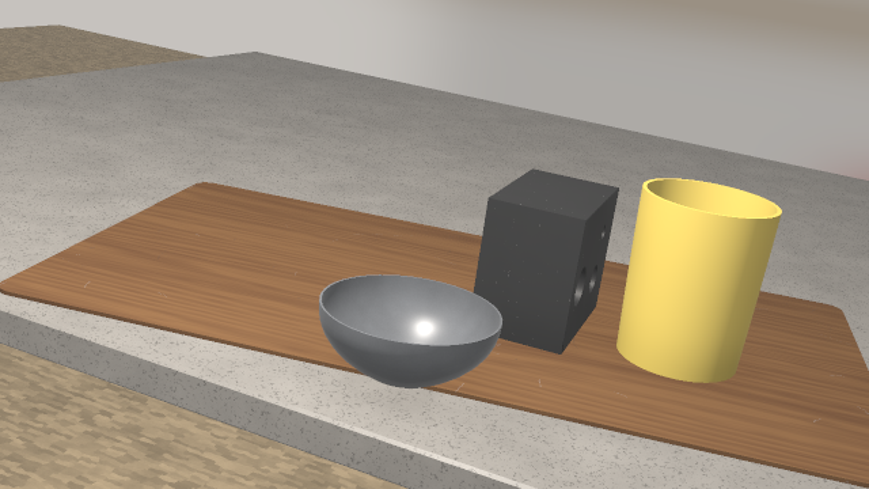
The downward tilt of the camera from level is 18°.
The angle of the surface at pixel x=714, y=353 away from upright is 3°.
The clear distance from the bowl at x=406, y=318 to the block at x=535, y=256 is 0.039 m.
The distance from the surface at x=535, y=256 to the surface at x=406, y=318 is 0.100 m.
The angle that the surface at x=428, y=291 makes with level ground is 81°.
